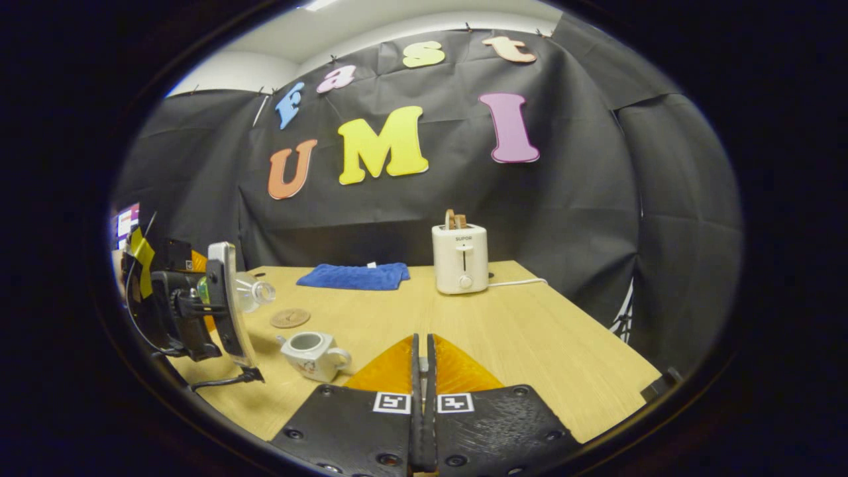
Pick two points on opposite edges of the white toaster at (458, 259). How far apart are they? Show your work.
True span ≈ 12.1 cm
Edge pixels: (434, 260), (487, 258)
Span in pixels = √((487 − 434)² + (260 − 258)²) = 53 px
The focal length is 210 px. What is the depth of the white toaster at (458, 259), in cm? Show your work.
Distance from the camera = focal length × true span ÷ span in pixels = 210 × 12.1 ÷ 53 = 47.9 cm
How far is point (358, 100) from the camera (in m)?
0.68
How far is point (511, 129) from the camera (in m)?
0.54
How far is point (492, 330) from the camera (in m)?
0.30
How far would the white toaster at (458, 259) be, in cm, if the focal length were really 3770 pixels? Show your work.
Distance from the camera = focal length × true span ÷ span in pixels = 3770 × 12.1 ÷ 53 = 860.7 cm
